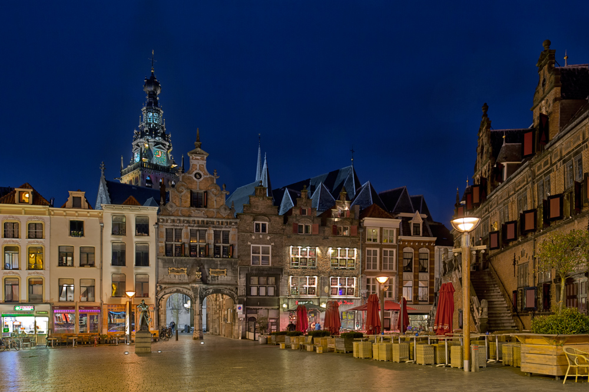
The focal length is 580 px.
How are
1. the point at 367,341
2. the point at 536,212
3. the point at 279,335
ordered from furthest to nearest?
the point at 279,335
the point at 536,212
the point at 367,341

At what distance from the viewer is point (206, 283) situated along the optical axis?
43.1 metres

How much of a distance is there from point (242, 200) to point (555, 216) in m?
53.9

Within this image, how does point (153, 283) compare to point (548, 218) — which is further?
point (153, 283)

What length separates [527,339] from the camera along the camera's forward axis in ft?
45.1

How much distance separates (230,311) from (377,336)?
2653 cm

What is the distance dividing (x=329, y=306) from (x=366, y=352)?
1197cm

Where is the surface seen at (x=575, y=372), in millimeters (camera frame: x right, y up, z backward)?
(6205, -3900, -12891)

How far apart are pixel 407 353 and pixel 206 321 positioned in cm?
4807

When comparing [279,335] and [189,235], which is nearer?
[279,335]

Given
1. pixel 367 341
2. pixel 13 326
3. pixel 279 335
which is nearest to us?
pixel 367 341

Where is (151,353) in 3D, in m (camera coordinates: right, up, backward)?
(-6.25, -6.87, -25.41)

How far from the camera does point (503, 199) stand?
31016mm

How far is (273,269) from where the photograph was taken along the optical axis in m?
44.4

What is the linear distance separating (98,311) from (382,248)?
22.1 m

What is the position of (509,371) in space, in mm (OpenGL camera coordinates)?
(5506, -4494, -14953)

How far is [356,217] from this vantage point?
48062mm

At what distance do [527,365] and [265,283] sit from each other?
3174 centimetres

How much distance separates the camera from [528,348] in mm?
13609

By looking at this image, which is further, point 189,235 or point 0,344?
point 189,235

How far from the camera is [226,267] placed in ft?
144

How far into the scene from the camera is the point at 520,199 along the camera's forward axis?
27828 mm

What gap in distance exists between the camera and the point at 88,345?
3488 centimetres
